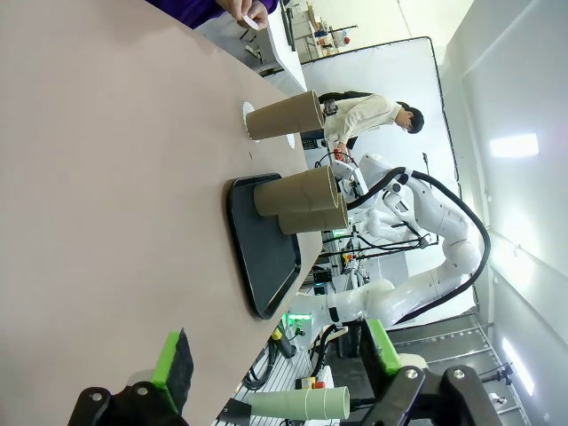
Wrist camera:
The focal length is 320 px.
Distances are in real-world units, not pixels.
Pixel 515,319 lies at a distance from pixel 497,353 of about 0.6m.
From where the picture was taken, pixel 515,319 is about 2.8m away.
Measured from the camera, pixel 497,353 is 3.1m away.
